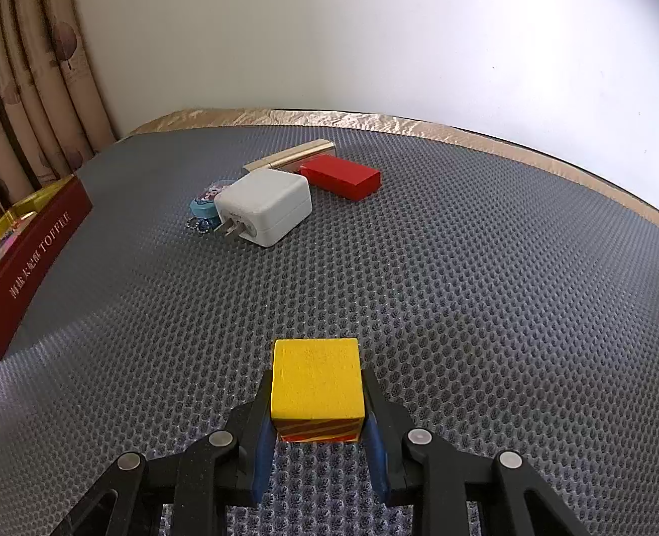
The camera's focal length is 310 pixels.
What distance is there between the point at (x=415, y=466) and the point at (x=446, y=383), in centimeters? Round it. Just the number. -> 7
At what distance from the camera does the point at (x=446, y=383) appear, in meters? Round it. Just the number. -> 0.13
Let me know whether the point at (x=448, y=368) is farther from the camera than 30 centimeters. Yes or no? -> No.
